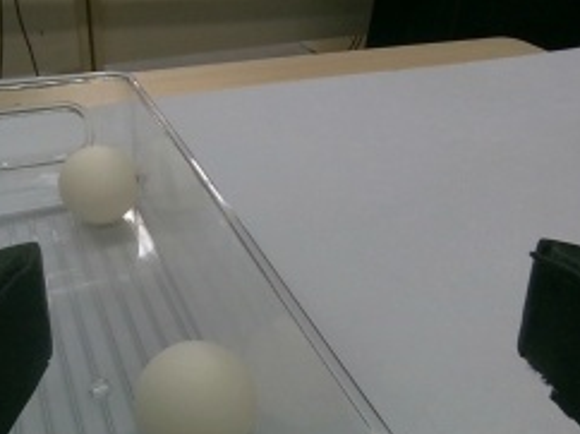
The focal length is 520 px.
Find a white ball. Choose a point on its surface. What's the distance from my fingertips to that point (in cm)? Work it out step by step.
Where the fingertips would meet: pixel (280, 260), depth ≈ 11.2 cm
White ball: pixel (195, 408), depth ≈ 15.8 cm
Forward = object depth - fingertip depth = 15.8 - 11.2 = 4.6 cm
Right of the fingertips ≈ -2.1 cm
Down from the fingertips ≈ 4.8 cm
Total distance = √(forward² + right² + down²) = √(4.6² + (-2.1)² + 4.8²) = 7.0 cm
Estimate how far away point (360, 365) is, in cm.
21.8
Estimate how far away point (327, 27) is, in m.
1.695
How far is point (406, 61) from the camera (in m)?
0.563
